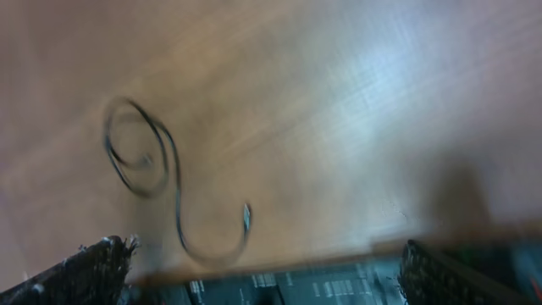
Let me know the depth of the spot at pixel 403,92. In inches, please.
11.5 inches
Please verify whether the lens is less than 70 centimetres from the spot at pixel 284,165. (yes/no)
Yes
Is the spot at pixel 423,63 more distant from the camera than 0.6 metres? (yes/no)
No
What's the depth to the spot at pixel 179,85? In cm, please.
43.3 centimetres
